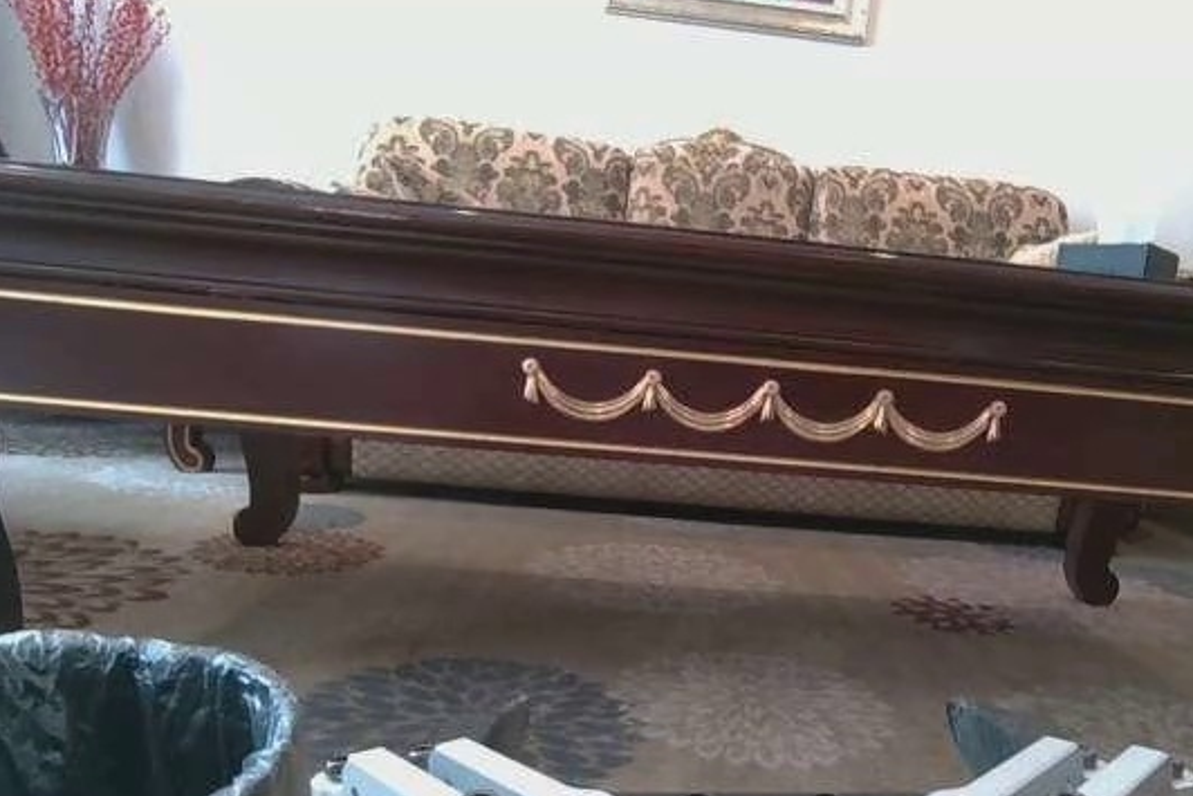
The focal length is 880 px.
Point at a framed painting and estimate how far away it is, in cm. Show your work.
Pixel: (781, 3)
Endpoints: (608, 7), (871, 7)
Size in pixels = 871 - 608 = 263 px
Actual size ≈ 79.6 cm
Depth = focal length * actual size / size in pixels = 880 * 79.6 / 263 = 266.3 cm
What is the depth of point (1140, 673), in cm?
127.1
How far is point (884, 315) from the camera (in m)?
0.799
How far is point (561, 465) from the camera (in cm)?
197.4
